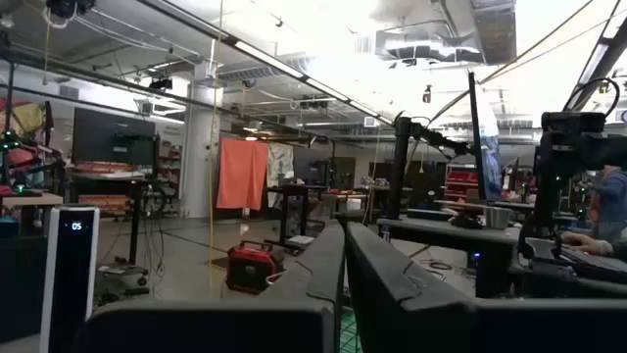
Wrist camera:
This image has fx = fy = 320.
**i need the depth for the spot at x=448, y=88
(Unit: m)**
approx. 4.723 m

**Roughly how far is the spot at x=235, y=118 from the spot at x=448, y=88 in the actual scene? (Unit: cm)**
approx. 361.4 cm

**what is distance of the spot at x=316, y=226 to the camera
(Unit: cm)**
approx. 485.2 cm

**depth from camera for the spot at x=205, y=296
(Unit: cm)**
approx. 269.4 cm

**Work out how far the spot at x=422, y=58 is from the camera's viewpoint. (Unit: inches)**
approx. 146.2 in

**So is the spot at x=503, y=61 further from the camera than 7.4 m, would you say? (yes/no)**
no

